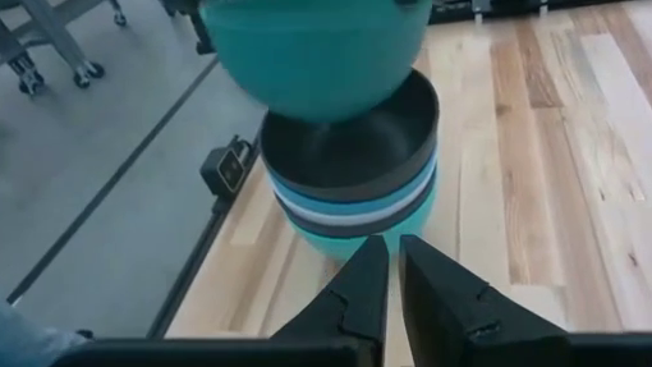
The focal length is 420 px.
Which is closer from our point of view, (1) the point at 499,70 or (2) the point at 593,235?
(2) the point at 593,235

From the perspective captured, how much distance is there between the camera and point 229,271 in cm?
45.0

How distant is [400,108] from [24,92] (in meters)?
4.062

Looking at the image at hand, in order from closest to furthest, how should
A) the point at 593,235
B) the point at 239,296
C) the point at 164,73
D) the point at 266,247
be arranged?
1. the point at 593,235
2. the point at 239,296
3. the point at 266,247
4. the point at 164,73

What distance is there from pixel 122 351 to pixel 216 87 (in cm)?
288.9

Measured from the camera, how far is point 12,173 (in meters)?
2.561

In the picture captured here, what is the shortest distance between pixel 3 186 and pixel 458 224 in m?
2.849

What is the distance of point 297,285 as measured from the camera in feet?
1.360

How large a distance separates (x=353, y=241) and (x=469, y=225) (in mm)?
146

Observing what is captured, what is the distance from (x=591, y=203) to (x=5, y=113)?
3981mm

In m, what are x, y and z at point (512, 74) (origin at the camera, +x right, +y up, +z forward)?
(0.270, 0.157, 0.581)

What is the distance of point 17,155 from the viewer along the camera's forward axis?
2716 mm

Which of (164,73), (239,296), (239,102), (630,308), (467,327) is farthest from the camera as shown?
(164,73)

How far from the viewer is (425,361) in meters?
0.082

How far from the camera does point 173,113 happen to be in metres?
2.646

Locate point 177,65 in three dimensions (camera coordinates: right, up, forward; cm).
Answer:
(-112.1, 89.1, 319.5)

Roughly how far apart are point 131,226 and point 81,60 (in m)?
2.046

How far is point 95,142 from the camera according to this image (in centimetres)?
260.2

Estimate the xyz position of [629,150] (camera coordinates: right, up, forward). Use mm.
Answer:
(329, 36, 426)

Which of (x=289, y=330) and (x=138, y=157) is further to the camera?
(x=138, y=157)

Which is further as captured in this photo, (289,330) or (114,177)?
(114,177)

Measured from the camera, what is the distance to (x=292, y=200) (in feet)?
1.073

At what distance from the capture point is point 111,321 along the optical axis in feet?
5.093
